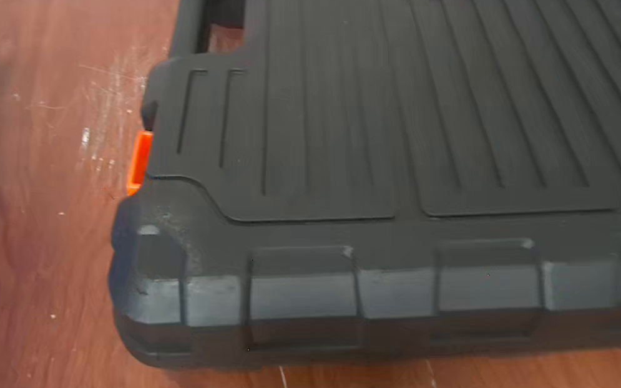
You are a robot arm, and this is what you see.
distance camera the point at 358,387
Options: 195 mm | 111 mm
195 mm
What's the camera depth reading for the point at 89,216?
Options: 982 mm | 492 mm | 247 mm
247 mm
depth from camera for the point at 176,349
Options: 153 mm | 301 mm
153 mm
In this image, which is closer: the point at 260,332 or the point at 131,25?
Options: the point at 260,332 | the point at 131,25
the point at 260,332
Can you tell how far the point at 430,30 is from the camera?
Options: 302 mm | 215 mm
215 mm
